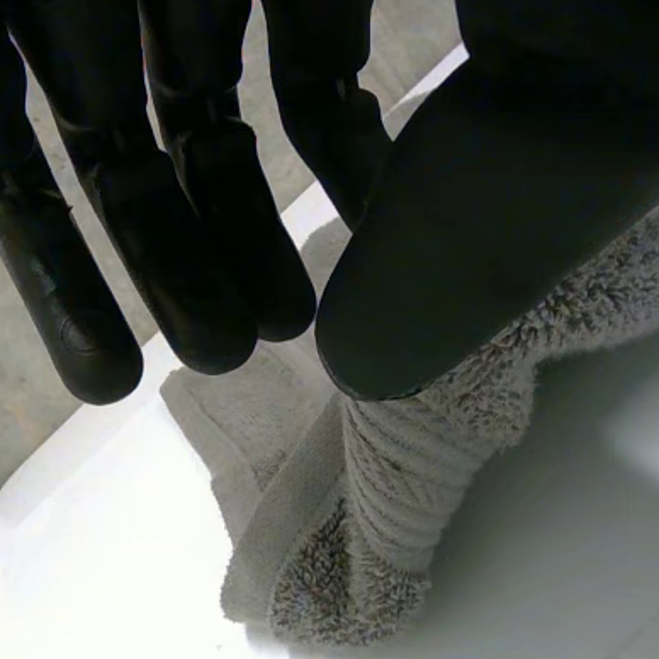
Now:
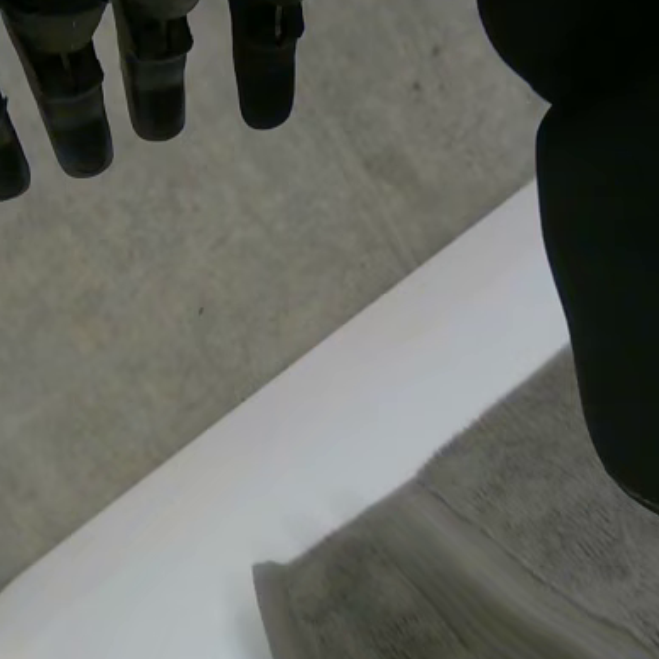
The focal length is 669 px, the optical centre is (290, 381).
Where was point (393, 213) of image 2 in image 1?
[372, 33]
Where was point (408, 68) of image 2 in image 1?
out of view
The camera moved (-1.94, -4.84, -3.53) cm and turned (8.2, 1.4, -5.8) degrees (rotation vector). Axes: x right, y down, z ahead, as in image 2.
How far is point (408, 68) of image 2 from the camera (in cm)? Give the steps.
Match in image 1: out of view, so can't triangulate
Depth ~ 66.1 cm
